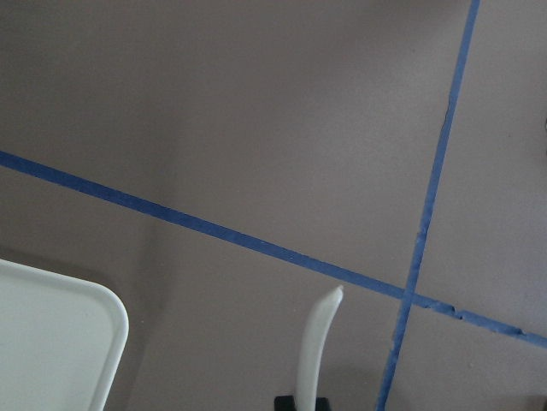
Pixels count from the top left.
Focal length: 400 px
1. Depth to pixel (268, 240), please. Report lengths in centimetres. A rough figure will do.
32
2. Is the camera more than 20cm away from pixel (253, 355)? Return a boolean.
True
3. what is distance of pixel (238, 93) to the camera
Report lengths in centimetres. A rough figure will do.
33
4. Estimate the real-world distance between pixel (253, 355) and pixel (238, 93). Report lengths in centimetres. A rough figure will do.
21
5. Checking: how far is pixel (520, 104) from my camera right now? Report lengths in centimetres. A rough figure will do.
41
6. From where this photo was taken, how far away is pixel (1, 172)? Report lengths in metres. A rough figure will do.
0.28
